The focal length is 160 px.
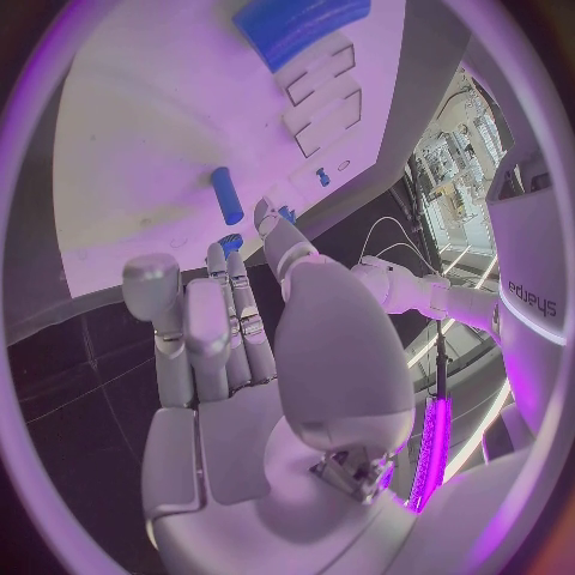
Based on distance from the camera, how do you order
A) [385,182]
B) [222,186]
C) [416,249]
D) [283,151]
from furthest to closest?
[416,249] → [385,182] → [283,151] → [222,186]

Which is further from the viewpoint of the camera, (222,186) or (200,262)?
(200,262)

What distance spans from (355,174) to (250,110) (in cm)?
26.9

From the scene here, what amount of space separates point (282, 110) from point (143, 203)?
0.12 metres

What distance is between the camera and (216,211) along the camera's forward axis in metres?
0.17

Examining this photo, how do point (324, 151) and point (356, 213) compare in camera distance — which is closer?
point (324, 151)

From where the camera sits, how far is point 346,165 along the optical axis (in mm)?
226

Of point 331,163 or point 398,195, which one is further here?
point 398,195

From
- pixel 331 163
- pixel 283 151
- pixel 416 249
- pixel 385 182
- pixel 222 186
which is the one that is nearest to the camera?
pixel 222 186

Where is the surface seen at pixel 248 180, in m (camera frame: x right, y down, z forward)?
(-0.036, -0.094, 0.161)

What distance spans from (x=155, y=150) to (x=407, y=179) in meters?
0.95

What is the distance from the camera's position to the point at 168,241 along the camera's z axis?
6.34 inches

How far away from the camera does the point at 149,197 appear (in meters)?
0.09

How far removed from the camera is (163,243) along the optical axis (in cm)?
15.9

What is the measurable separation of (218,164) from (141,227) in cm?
8.5

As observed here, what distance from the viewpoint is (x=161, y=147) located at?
72 mm

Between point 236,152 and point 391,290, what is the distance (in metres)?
0.39

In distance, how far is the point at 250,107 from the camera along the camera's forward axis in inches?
3.45

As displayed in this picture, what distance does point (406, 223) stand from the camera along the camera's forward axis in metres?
0.60

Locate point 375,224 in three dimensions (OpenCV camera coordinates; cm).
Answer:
(43.2, -23.1, 65.3)

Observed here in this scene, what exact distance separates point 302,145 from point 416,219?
0.77 metres

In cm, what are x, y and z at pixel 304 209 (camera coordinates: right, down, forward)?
(5.0, -13.5, 33.2)

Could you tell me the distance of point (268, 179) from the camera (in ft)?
0.58
